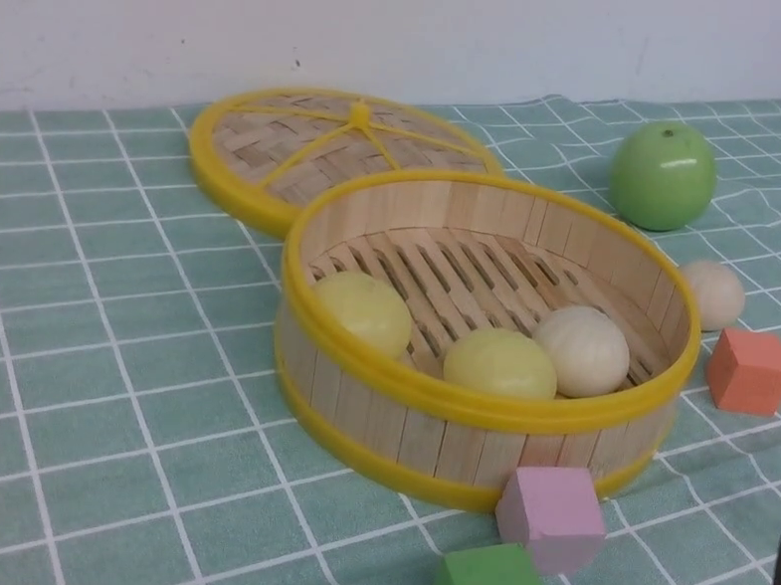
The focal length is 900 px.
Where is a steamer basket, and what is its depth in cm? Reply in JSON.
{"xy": [493, 252], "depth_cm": 55.0}
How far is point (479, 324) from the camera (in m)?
0.488
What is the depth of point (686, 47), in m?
0.891
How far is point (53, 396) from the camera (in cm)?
41.5
